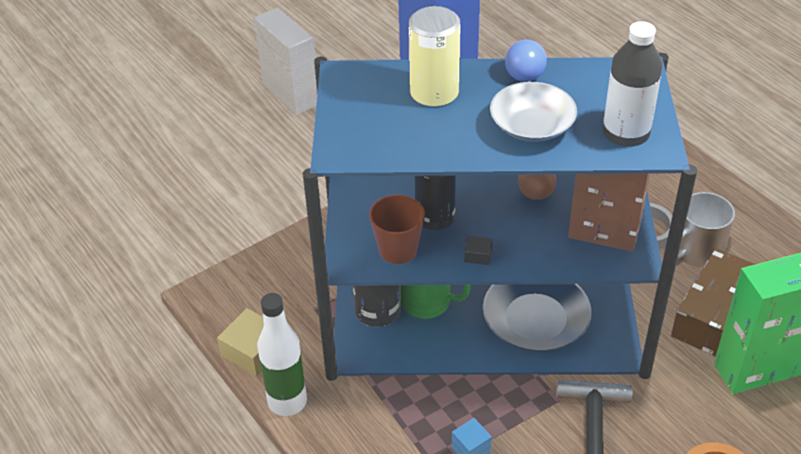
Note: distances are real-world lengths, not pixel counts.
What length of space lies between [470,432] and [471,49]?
1.865m

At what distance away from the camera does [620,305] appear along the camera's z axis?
1829mm

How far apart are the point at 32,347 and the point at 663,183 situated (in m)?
1.798

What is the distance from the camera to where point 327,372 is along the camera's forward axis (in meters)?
1.732

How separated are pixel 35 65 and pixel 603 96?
9.216 feet

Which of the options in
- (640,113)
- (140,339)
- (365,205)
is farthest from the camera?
(140,339)

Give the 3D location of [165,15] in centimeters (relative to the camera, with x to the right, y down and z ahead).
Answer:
(-84.2, -75.8, 405.6)

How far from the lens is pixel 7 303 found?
122.96 inches

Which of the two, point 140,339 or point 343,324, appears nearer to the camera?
point 343,324

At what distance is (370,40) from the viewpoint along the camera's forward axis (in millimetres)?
3927

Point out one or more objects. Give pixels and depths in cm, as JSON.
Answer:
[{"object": "bottle", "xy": [633, 88], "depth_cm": 139.7}, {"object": "box", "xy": [708, 303], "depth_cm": 175.2}]

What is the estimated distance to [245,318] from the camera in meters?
1.776

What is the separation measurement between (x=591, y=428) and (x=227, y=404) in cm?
143.1

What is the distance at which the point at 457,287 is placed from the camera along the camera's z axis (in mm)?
1865

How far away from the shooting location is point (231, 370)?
1.764 metres

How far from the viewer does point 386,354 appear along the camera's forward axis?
1771mm

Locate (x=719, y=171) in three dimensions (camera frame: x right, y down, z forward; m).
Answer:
(0.579, -0.100, 2.052)

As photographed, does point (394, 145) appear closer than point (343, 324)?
Yes
